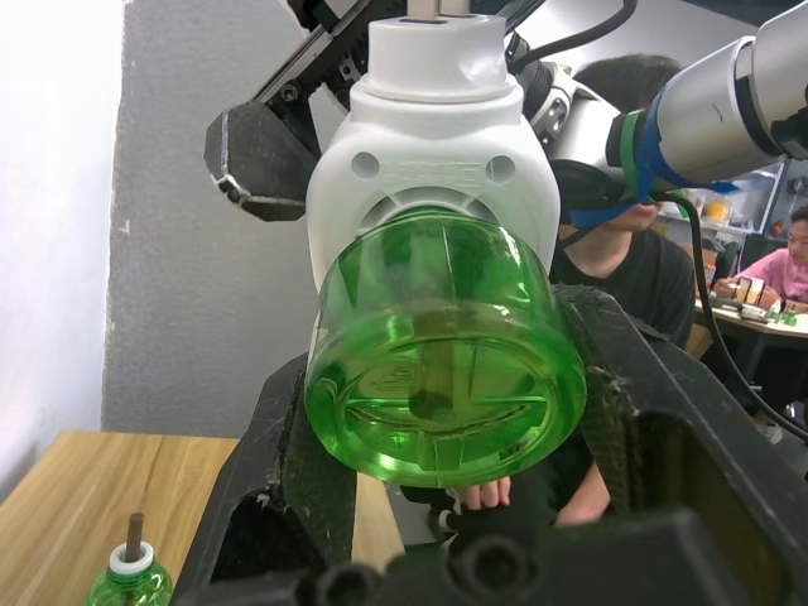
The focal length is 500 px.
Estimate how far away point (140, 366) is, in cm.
61.5
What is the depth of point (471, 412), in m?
0.077
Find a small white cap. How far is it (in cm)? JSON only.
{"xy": [119, 567], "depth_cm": 24.4}
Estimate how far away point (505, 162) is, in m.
0.094
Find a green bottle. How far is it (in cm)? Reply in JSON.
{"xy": [445, 378], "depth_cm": 7.3}
